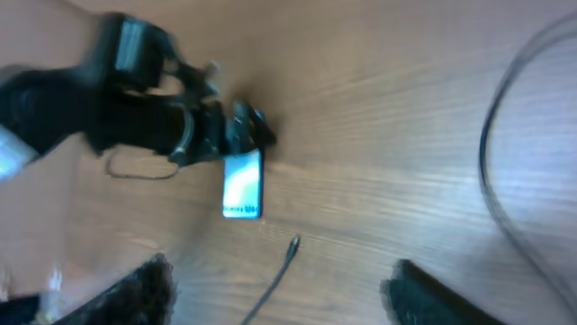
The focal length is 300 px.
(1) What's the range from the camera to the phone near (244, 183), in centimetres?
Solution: 44.8 centimetres
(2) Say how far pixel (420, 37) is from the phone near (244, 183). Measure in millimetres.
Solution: 295 millimetres
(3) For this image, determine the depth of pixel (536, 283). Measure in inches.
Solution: 9.8 inches
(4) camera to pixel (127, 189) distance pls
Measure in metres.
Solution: 0.663 metres
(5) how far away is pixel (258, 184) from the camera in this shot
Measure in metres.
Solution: 0.433 metres
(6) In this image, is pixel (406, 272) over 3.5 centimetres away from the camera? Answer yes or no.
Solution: yes
